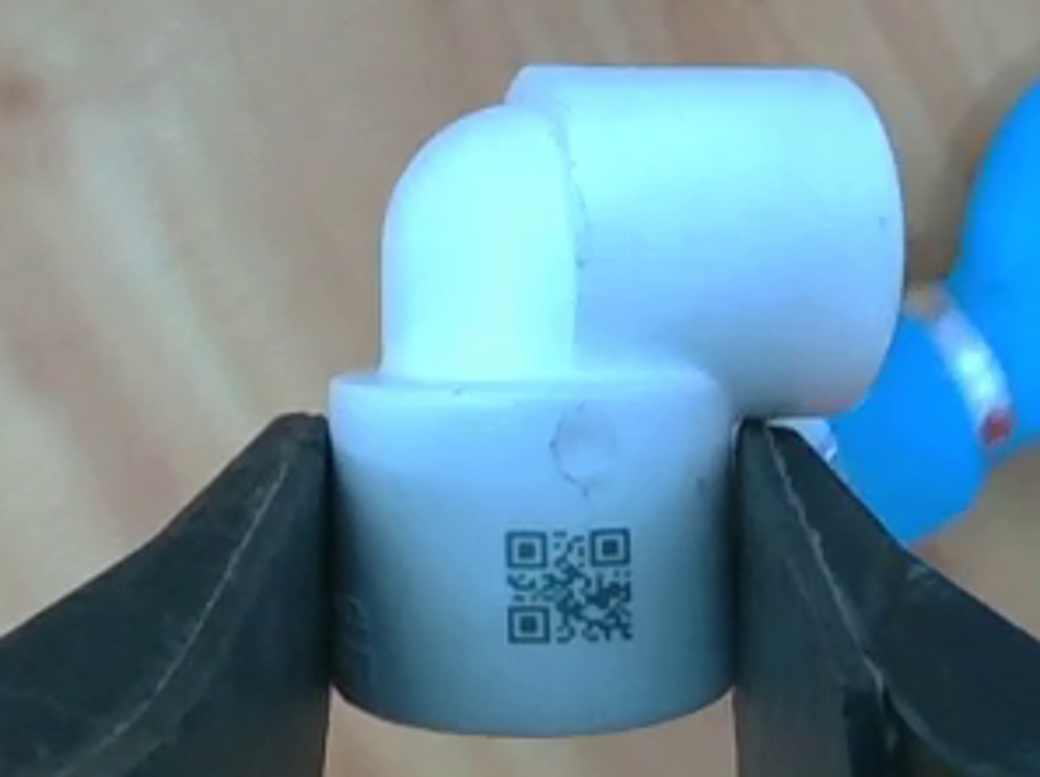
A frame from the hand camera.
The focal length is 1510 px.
- How broad is the QR label located at x=569, y=568? [centimetres]
- 1.0 cm
- Please check if the white elbow fitting located at x=639, y=253's width goes beyond 6.3 cm.
(a) Yes
(b) No
- b
- What is the depth value of the blue-handled faucet located at x=1031, y=348?
(a) 14.2 cm
(b) 21.6 cm
- b
